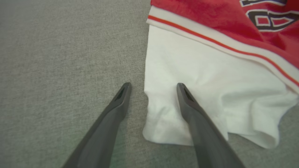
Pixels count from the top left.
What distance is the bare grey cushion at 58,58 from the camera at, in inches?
~4.4 in
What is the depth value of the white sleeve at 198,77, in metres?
~0.106 m
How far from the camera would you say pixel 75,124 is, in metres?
~0.085 m
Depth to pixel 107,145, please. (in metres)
~0.064 m
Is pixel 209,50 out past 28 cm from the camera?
No
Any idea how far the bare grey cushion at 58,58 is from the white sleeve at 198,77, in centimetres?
~13.8 cm
